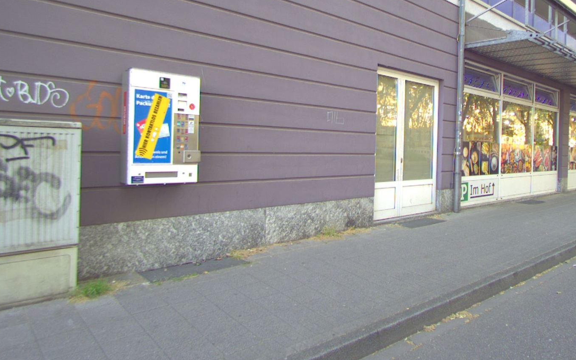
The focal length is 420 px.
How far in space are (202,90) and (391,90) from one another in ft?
11.4

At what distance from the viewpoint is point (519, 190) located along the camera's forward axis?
10109mm

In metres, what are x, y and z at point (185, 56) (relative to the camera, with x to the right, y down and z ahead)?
(-1.07, -1.26, 4.44)

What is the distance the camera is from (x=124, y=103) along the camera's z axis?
4.11m

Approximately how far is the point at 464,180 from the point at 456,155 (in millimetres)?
812

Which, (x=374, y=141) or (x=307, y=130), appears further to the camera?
(x=374, y=141)

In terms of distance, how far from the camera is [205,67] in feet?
15.0

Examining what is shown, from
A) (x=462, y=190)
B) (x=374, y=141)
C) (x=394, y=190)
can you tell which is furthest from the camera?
(x=462, y=190)

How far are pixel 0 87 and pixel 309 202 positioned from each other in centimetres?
347

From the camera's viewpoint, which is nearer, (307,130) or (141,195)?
(141,195)

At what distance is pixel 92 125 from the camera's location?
396 centimetres

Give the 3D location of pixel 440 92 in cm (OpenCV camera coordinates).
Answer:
(290, -159, 764)

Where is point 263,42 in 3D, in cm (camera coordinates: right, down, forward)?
(-28, -159, 501)

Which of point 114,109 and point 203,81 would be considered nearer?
point 114,109

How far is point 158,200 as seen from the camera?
4391 millimetres

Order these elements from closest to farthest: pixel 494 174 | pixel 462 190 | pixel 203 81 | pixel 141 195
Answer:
pixel 141 195 < pixel 203 81 < pixel 462 190 < pixel 494 174

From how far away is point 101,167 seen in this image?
406cm

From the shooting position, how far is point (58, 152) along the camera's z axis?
353cm

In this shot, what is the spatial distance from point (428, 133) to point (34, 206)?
6.21m

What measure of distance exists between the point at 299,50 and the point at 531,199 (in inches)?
308

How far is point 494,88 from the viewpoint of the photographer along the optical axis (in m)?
9.05

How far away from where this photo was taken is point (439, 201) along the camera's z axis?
7.79m

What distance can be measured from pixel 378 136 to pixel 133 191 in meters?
3.97
